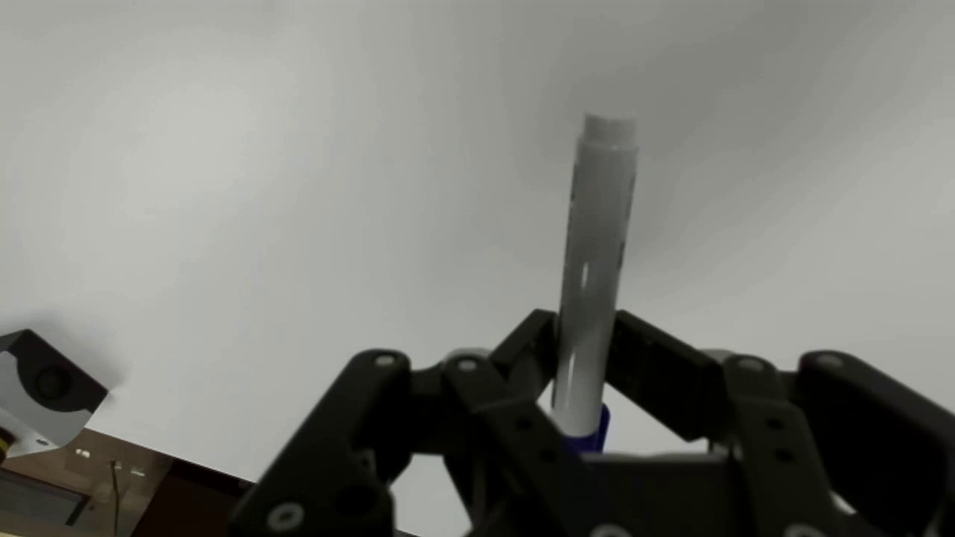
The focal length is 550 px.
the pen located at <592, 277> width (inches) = 0.6
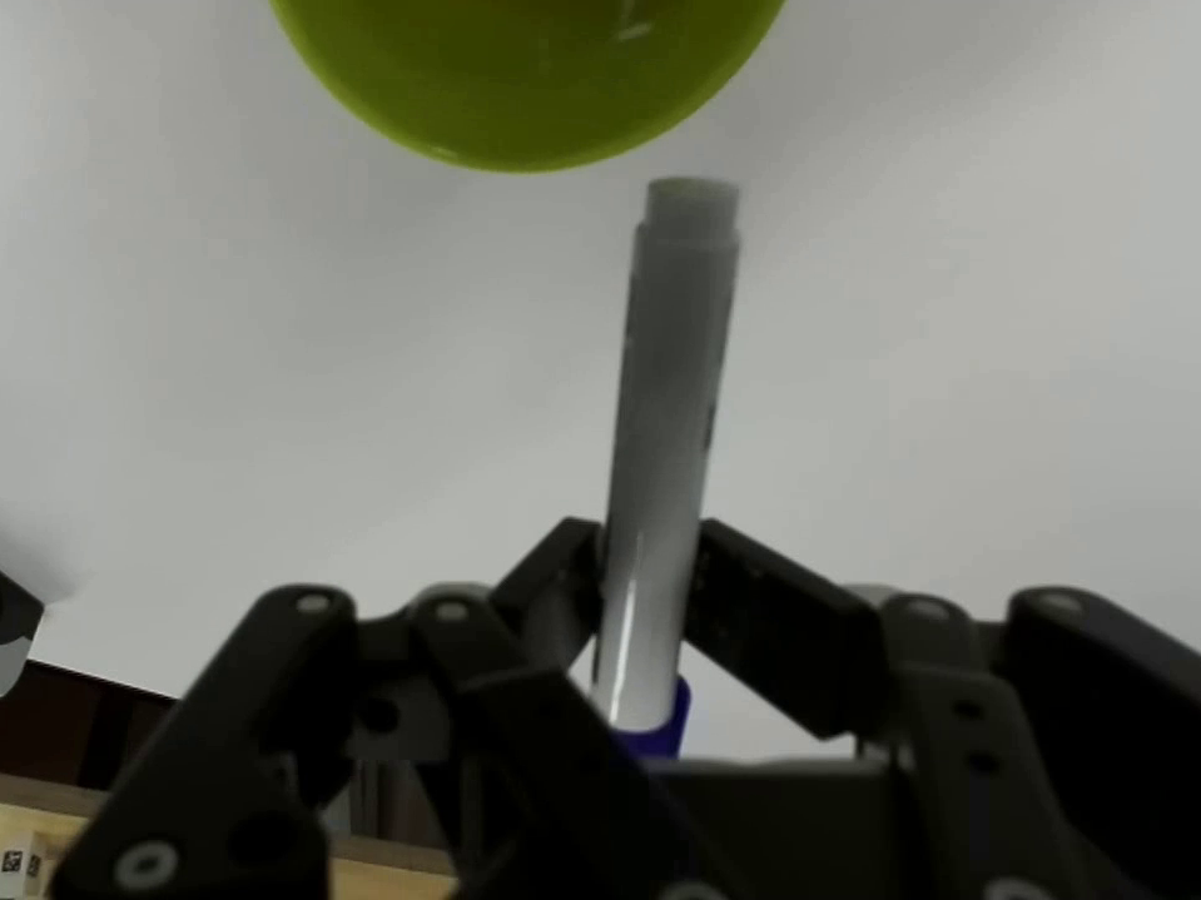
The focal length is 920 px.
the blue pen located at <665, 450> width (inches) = 0.6
